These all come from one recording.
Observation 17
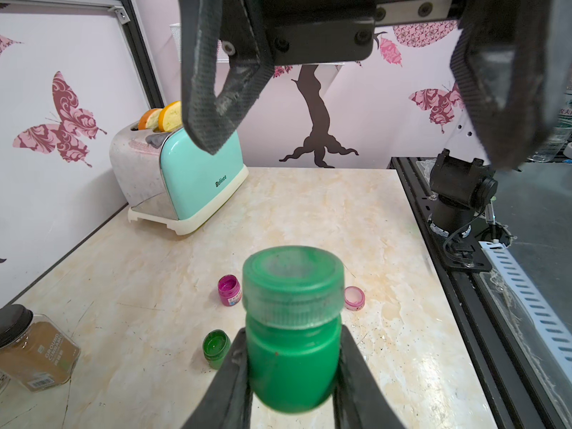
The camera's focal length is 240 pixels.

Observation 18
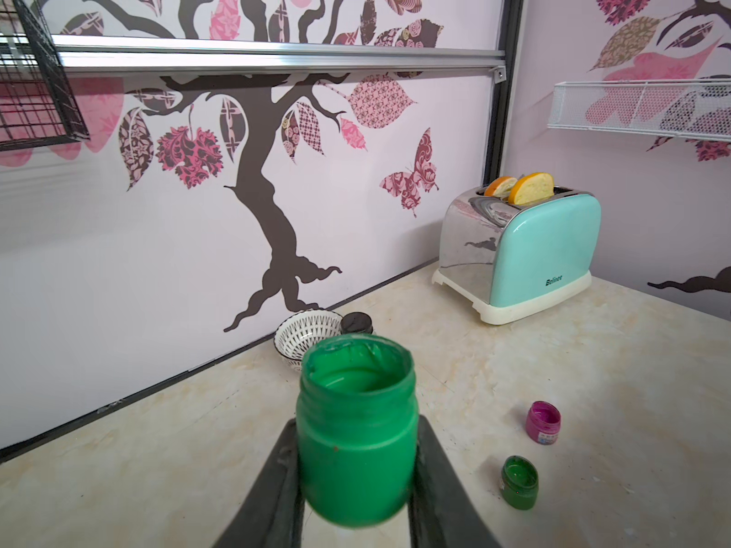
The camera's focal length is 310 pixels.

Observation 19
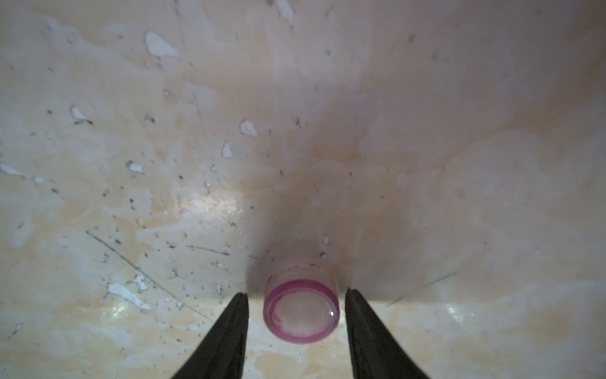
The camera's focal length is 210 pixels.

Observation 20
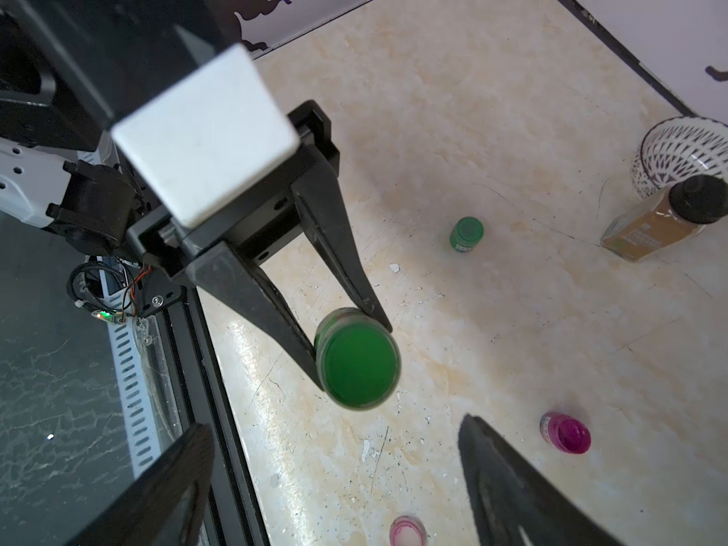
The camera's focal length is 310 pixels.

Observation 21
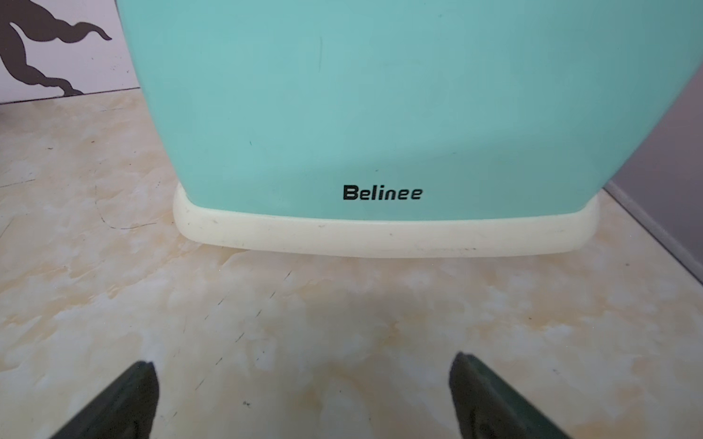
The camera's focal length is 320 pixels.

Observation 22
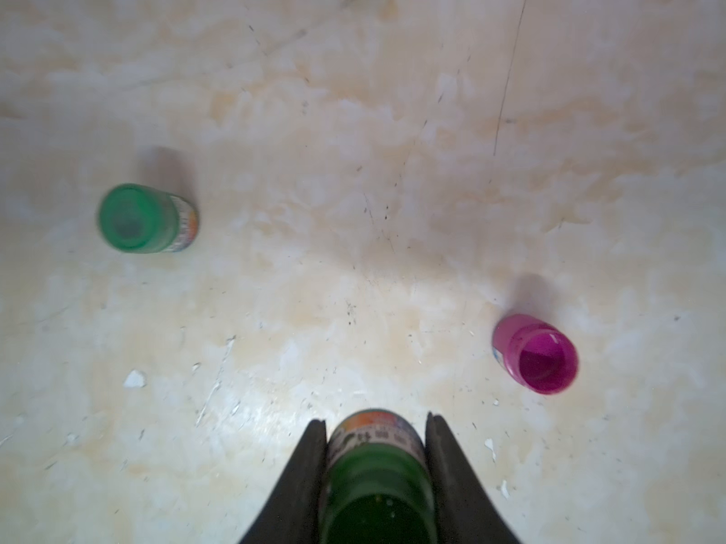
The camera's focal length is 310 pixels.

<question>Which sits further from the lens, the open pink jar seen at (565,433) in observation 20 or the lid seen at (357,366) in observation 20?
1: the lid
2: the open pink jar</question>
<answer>2</answer>
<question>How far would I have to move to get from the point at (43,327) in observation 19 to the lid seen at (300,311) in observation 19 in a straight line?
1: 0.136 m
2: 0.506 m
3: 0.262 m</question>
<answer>1</answer>
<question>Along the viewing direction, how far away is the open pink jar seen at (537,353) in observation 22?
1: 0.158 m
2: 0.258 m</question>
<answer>1</answer>
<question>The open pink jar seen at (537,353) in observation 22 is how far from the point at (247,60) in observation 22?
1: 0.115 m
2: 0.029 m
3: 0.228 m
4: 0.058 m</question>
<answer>3</answer>
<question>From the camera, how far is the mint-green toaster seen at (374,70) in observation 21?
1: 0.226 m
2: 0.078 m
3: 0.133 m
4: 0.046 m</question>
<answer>3</answer>
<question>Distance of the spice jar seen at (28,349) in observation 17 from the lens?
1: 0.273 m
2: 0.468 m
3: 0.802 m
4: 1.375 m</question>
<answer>1</answer>
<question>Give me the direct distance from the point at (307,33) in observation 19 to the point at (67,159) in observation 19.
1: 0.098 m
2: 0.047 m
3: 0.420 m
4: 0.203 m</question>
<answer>1</answer>
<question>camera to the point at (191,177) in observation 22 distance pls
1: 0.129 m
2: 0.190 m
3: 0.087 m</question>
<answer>2</answer>
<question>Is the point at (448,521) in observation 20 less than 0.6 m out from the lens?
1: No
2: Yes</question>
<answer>2</answer>
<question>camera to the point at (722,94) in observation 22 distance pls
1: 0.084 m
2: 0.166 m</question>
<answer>2</answer>
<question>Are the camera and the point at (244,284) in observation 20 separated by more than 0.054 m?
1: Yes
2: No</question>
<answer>1</answer>
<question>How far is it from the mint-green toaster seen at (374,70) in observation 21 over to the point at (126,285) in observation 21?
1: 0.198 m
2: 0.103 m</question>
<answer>1</answer>
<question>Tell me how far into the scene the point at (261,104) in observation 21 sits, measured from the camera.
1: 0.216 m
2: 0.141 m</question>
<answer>2</answer>
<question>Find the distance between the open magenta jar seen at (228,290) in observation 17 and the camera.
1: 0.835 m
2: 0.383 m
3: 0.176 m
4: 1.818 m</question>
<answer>2</answer>
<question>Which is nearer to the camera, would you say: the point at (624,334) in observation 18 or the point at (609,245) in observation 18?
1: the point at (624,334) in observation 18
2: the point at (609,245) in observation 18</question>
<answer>1</answer>
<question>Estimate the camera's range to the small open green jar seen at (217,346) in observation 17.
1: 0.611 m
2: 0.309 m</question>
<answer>2</answer>
